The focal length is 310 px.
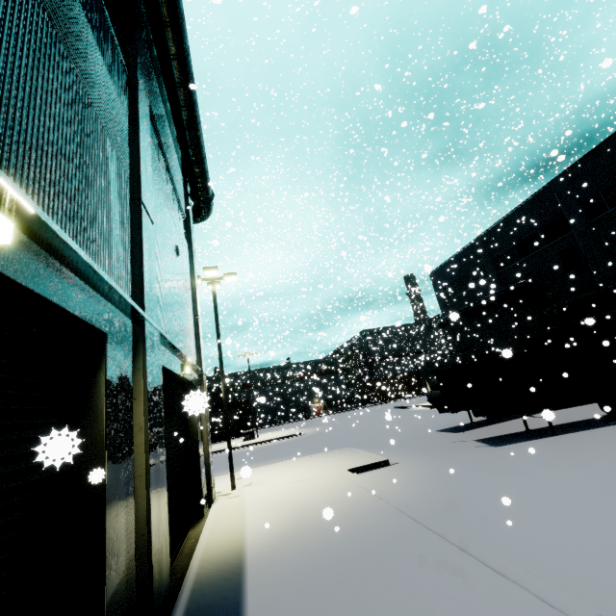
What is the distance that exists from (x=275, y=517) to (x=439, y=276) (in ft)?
108

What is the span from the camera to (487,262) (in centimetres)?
2877

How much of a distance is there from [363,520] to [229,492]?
24.4 ft

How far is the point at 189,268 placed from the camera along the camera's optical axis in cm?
1413

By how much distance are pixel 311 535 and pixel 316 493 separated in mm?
3339

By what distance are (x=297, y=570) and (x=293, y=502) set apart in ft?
13.9

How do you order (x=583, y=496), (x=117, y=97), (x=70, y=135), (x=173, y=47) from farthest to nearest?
(x=173, y=47) > (x=583, y=496) > (x=117, y=97) > (x=70, y=135)

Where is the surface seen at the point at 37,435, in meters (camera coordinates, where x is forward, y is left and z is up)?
(3.17, 2.79, -1.31)

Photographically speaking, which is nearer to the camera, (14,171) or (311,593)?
(14,171)

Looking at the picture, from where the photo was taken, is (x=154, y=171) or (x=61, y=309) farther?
(x=154, y=171)

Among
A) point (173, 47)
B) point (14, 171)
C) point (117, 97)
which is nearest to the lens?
point (14, 171)

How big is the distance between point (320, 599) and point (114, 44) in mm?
10910

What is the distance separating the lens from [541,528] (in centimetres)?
615

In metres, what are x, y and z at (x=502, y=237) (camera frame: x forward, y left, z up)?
(27.11, -17.16, 6.23)

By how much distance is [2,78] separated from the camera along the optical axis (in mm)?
2746

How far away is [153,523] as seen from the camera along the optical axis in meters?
4.70

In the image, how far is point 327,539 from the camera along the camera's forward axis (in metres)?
6.84

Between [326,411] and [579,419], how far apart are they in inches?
1948

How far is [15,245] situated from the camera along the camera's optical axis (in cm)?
267

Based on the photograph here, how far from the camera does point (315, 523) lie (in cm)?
788

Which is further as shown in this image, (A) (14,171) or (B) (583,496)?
(B) (583,496)

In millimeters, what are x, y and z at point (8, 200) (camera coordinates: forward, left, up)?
(2393, 2329, 834)

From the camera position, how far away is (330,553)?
6160 mm
